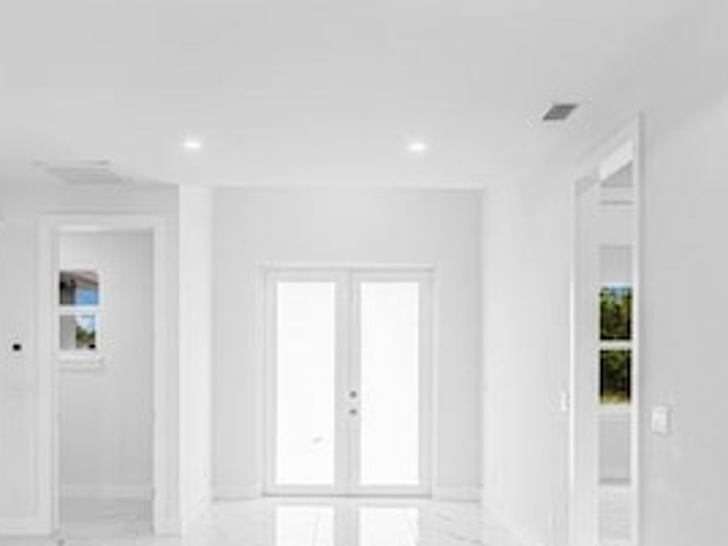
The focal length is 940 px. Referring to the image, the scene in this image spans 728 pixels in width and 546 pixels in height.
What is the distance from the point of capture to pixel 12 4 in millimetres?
3472

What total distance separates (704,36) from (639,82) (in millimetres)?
734

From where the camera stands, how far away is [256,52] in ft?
13.2

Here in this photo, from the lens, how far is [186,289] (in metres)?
7.09

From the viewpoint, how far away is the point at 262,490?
8681 millimetres

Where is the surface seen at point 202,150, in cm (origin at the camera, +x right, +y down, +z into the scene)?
(-99, -73, 583)

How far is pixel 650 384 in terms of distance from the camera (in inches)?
156

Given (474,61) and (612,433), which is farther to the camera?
(612,433)

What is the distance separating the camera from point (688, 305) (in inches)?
140

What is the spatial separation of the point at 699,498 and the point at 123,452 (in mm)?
6416

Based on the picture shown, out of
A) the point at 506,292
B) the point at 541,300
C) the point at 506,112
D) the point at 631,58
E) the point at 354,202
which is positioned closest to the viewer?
the point at 631,58

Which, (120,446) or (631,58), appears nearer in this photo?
(631,58)

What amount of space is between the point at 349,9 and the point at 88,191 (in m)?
3.92

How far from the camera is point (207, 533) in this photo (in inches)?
268

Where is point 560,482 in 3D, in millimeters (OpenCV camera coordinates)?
(1155, 1235, 5464)

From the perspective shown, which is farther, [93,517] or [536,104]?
[93,517]

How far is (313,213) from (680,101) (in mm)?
5514

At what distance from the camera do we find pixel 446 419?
879 centimetres

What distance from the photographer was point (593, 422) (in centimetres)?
511

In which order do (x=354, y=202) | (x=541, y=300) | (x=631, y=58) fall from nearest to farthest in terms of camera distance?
(x=631, y=58), (x=541, y=300), (x=354, y=202)

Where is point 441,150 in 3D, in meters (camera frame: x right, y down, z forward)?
(0.47, -0.73, 5.94)

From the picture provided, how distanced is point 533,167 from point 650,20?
9.02 feet

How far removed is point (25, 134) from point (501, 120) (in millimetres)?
2678
